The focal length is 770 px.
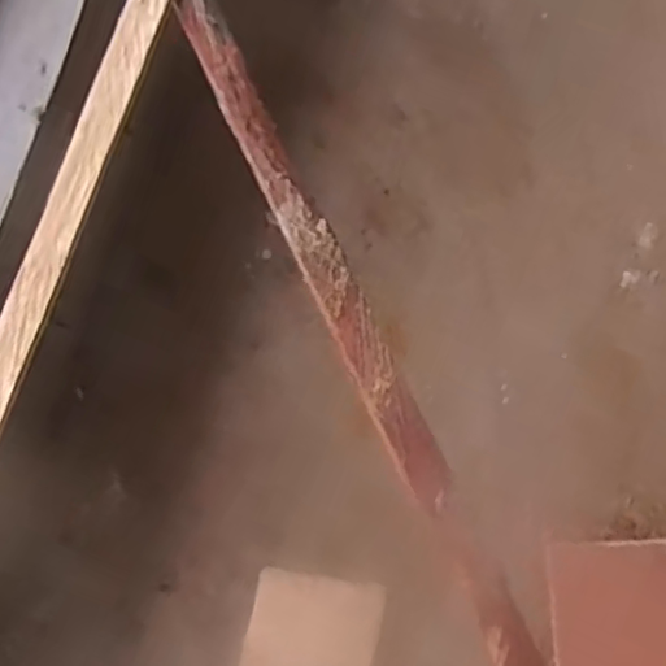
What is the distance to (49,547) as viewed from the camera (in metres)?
1.47

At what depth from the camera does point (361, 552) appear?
1443 mm

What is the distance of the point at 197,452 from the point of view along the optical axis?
60.41 inches

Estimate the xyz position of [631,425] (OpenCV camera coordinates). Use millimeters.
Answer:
(556, 170, 1384)

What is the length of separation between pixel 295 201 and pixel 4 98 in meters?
0.47

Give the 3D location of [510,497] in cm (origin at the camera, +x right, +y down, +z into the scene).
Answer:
(33.1, 30.1, 138.5)

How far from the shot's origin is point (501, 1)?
5.202ft

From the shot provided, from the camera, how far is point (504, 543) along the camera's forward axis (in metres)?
1.37

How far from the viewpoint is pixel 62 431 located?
146.5 cm

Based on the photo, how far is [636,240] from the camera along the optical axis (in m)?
1.45

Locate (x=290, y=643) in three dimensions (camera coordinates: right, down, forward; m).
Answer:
(-0.046, 0.363, 0.902)

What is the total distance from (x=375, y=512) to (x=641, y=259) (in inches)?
27.75

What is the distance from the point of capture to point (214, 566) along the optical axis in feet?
4.96

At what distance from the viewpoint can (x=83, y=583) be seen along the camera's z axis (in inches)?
58.38

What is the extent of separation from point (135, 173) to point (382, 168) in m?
0.48

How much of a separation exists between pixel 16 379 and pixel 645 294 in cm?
109.2

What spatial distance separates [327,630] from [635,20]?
1331 mm
